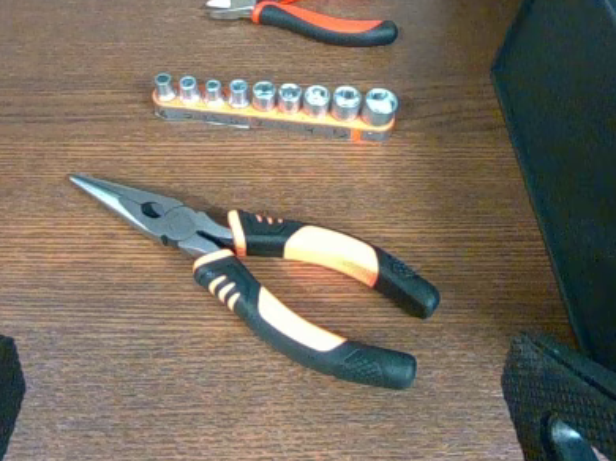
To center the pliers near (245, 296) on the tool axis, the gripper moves 0.7 cm to the left and 5.3 cm down.
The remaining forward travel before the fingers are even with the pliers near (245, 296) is 8.5 cm.
